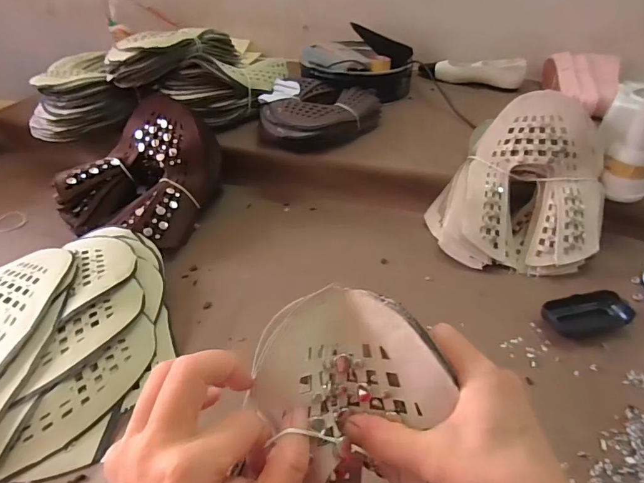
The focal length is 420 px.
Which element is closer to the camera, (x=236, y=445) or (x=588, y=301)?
(x=236, y=445)

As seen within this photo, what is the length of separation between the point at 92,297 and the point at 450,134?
63.3cm

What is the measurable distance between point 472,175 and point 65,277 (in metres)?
0.57

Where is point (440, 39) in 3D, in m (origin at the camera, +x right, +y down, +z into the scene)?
(0.342, -0.581, 1.208)

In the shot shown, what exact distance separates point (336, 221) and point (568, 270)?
0.36 meters

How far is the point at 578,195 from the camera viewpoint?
0.61 meters

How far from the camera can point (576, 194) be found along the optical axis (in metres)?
0.61

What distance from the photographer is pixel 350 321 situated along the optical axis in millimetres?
263

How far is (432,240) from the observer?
2.213 ft

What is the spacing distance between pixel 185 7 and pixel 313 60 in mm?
442

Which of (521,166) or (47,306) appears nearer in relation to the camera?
(47,306)

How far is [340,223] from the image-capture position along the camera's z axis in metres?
0.72

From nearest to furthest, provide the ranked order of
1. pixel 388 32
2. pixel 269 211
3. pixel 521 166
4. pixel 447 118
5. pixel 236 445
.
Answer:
pixel 236 445
pixel 521 166
pixel 269 211
pixel 447 118
pixel 388 32

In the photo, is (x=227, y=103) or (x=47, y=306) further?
(x=227, y=103)

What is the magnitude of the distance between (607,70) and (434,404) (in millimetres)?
961

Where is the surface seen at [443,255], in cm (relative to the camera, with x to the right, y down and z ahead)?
(18.8, 2.2, 65.0)

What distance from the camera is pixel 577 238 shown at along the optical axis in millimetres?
601

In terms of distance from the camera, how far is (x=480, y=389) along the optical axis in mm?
238

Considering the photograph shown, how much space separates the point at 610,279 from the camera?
0.61 metres

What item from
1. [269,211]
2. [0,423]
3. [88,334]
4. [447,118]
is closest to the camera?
[0,423]

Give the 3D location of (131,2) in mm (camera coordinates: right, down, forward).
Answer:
(-466, -586, 1047)

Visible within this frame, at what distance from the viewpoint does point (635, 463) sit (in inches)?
15.99

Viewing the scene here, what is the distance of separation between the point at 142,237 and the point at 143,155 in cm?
16.2
